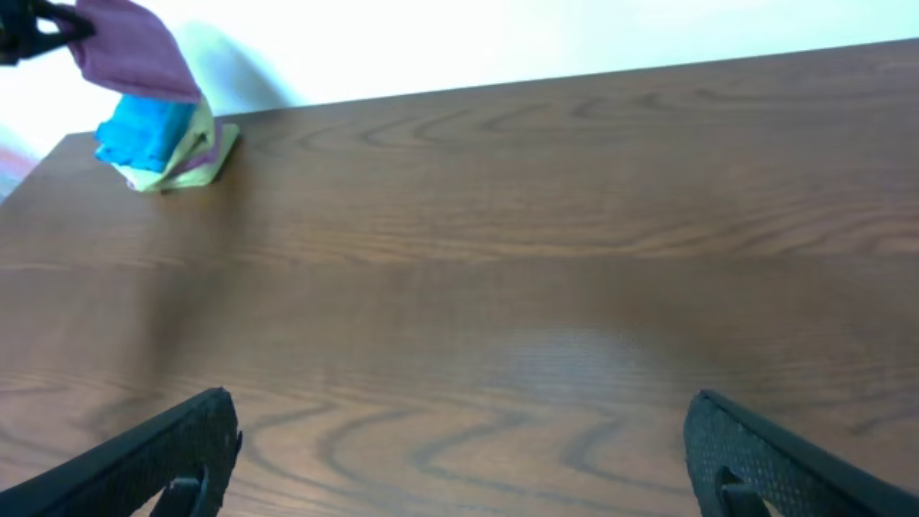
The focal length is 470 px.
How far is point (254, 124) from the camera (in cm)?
83.7
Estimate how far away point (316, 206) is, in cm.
66.9
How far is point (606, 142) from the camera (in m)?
0.620
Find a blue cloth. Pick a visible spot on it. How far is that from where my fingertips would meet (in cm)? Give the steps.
Where the fingertips would meet: pixel (454, 427), depth: about 9.5 cm
Blue cloth: pixel (141, 134), depth: about 72.1 cm
Ahead = object depth - fingertip depth = 72.1 - 9.5 = 62.6 cm
Right of the fingertips: about -49.0 cm
Down from the fingertips: about -22.5 cm
Distance = sqrt(ahead^2 + right^2 + down^2) = sqrt(62.6^2 + (-49.0)^2 + (-22.5)^2) = 82.6 cm
